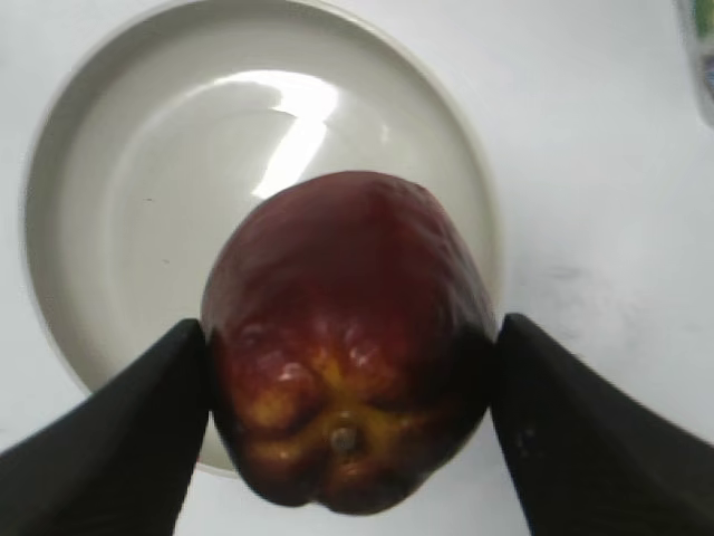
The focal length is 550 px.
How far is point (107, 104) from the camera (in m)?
0.228
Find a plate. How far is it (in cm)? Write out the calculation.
Pixel: (102, 190)
Edges: (24, 221), (463, 124)
Apparent span = √((463 - 24)² + (221 - 124)²) = 450 px
Actual span ≈ 19.3 cm
Depth = focal length × actual span / apparent span = 550 × 19.3 / 450 = 23.6 cm
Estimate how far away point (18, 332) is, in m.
0.276
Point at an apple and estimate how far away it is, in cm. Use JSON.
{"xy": [348, 336], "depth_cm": 9.2}
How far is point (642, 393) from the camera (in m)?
0.241
